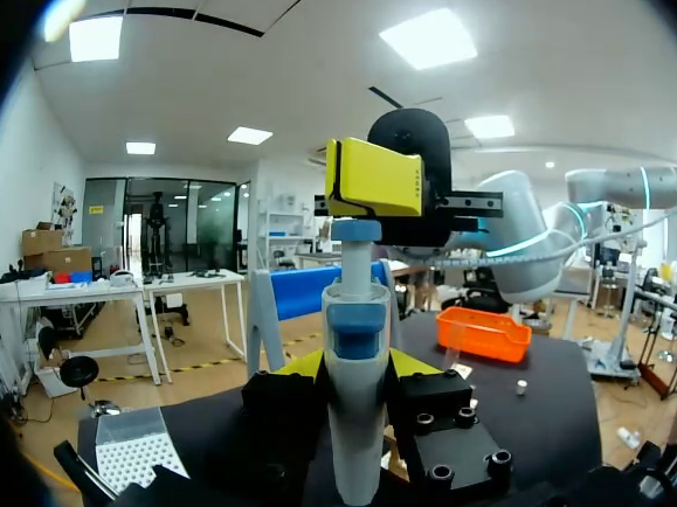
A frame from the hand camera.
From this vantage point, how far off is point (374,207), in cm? approx. 8 cm
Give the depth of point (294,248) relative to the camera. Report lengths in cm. approx. 516 cm
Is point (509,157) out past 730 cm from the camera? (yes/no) no
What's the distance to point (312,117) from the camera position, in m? approx. 2.94 m
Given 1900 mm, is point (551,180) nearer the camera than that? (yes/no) no
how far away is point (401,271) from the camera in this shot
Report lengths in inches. approx. 93 in
